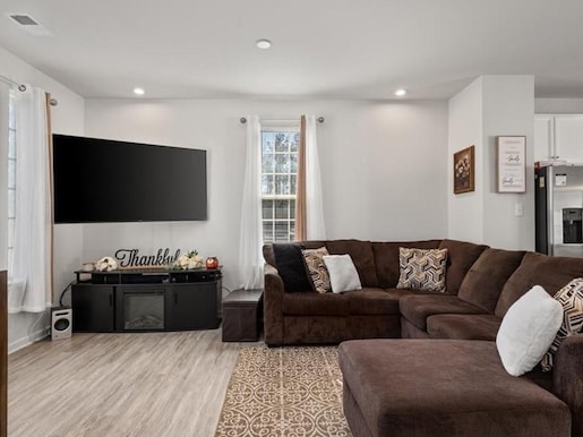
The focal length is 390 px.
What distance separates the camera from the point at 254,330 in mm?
3713

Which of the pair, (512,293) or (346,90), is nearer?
(512,293)

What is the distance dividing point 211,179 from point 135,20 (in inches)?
81.7

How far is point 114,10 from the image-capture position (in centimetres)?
272

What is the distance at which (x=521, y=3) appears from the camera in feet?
8.64

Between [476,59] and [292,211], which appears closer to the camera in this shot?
[476,59]

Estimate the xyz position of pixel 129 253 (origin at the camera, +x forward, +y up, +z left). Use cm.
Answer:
(460, -41, 191)

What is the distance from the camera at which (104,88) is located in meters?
4.31

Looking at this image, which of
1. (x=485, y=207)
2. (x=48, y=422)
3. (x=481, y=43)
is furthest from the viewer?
(x=485, y=207)

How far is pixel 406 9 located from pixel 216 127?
8.69 feet

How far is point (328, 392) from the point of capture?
8.46 feet

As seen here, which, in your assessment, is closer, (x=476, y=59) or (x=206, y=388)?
(x=206, y=388)

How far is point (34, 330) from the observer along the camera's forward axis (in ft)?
12.4

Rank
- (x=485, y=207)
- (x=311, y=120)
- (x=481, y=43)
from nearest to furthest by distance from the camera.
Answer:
(x=481, y=43) < (x=485, y=207) < (x=311, y=120)

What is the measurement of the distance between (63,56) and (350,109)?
2983 mm

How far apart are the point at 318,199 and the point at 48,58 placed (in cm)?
295

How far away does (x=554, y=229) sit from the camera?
360 cm

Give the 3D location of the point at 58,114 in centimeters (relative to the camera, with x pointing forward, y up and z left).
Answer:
(417, 109, 247)

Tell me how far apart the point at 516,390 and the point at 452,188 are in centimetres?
337

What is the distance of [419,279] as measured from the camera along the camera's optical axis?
386 centimetres

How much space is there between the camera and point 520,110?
388 centimetres

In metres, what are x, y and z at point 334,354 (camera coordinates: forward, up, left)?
(3.33, -1.18, -0.37)

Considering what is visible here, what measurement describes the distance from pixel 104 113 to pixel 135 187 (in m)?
1.21
